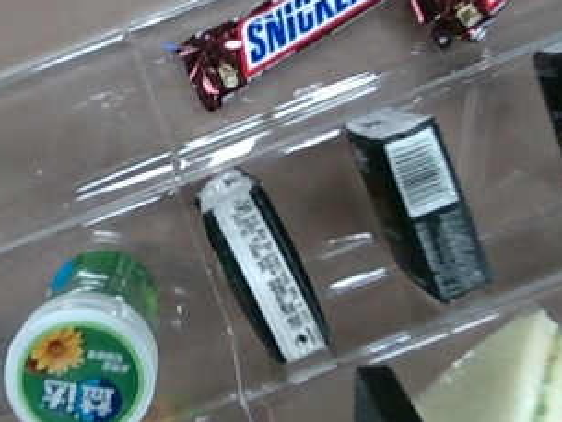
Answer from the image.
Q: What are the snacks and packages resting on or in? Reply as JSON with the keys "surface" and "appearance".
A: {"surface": "divided tray or shelf", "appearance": "clear"}
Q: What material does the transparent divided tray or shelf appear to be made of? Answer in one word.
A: Plastic
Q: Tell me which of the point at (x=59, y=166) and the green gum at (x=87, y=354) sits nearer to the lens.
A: green gum at (x=87, y=354)
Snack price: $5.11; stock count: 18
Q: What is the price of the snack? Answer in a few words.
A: $5.11
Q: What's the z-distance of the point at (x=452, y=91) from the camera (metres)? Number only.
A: 0.418
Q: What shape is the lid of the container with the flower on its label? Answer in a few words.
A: Round, like a disc
